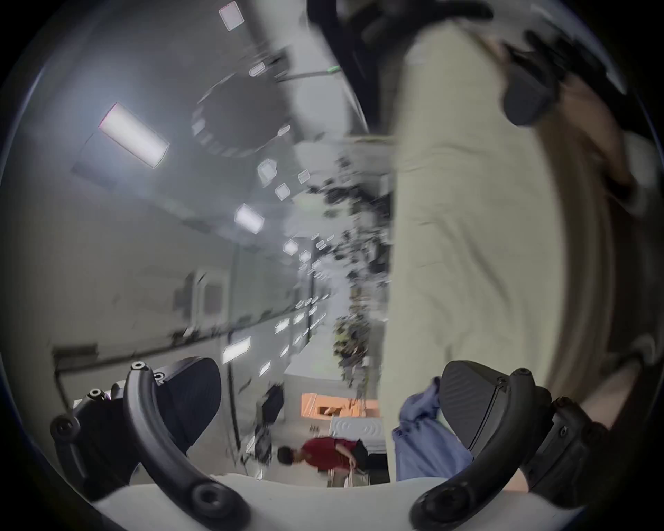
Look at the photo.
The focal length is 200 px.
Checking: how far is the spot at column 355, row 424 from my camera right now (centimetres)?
about 226.2 centimetres
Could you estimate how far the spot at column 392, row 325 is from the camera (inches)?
about 40.4 inches
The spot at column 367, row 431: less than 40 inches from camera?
no
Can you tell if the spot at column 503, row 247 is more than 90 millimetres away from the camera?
yes
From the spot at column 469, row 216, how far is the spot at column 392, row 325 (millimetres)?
about 853 millimetres
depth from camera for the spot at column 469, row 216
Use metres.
about 0.289 metres
